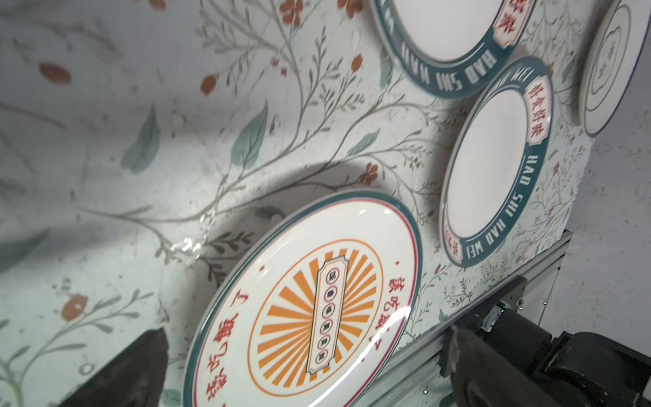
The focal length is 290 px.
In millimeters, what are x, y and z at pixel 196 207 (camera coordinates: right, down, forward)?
(-59, 1, 133)

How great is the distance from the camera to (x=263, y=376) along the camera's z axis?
186mm

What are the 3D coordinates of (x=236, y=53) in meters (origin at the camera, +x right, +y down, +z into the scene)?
(-0.038, -0.060, 0.119)

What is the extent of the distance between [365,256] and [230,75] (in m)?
0.14

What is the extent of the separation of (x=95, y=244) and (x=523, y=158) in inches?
14.72

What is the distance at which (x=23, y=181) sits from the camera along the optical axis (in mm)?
94

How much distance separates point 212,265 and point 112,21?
0.10 meters

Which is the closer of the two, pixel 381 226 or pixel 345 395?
pixel 381 226

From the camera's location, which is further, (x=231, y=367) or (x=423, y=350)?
(x=423, y=350)

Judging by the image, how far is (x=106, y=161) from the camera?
0.11m

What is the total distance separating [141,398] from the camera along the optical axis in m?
0.07

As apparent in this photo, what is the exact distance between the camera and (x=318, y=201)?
15.9 centimetres

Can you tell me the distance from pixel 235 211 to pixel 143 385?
0.267ft

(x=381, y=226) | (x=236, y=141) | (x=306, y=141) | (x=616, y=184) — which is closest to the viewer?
(x=236, y=141)

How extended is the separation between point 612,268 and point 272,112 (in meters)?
0.72

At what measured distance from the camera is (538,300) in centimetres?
60.0

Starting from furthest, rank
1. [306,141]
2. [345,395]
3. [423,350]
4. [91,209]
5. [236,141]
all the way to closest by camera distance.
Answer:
[423,350]
[345,395]
[306,141]
[236,141]
[91,209]

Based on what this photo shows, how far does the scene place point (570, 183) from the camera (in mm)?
469

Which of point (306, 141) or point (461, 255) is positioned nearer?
point (306, 141)

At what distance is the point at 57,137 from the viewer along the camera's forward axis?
0.312 feet

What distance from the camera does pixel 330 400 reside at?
234 mm

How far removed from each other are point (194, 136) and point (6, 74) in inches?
2.27

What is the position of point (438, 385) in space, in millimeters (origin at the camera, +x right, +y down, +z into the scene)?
(141, 212, 396)
